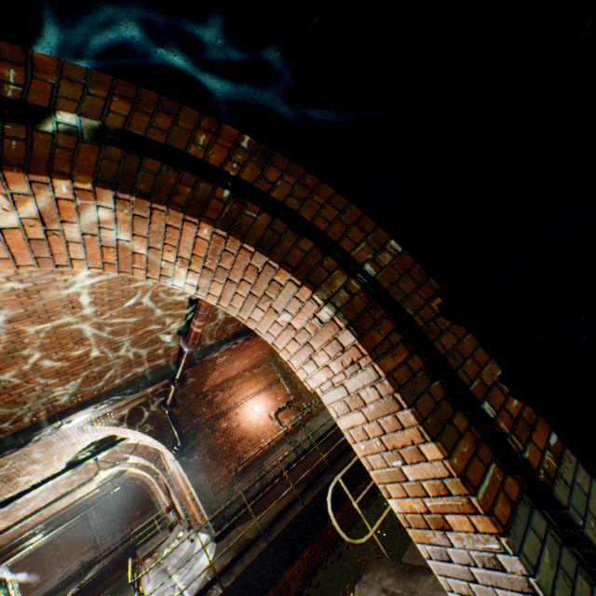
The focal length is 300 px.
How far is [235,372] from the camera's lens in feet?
37.6

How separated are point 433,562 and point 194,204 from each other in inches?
97.5

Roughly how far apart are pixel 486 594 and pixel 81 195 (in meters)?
2.86

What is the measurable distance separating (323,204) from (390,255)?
20.6 inches

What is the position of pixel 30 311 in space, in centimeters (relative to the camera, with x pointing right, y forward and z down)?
(-283, 315, 14)

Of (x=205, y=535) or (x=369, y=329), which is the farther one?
(x=205, y=535)

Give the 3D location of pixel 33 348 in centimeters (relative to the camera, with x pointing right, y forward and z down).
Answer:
(-329, 370, 63)

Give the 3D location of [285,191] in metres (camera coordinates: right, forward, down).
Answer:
(-0.07, 1.76, -0.63)

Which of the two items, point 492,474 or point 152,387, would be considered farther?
point 152,387

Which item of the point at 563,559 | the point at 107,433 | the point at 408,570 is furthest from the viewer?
the point at 107,433

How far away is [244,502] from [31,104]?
11.0 meters

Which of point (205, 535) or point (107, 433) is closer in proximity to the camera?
point (107, 433)

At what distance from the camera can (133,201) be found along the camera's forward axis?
4.93 ft

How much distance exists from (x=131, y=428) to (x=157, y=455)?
5.93 meters

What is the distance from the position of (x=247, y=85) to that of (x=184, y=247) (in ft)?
3.18

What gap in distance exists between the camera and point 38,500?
10.7 meters

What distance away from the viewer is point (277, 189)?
1.74 m

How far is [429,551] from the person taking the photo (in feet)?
5.74

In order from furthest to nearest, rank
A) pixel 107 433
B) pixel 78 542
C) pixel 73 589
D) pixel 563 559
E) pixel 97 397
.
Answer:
1. pixel 78 542
2. pixel 73 589
3. pixel 107 433
4. pixel 97 397
5. pixel 563 559

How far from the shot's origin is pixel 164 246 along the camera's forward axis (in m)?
1.76

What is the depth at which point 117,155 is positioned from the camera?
5.05 feet

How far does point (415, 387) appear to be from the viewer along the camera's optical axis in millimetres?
1610

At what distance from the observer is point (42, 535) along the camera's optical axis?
20500 millimetres
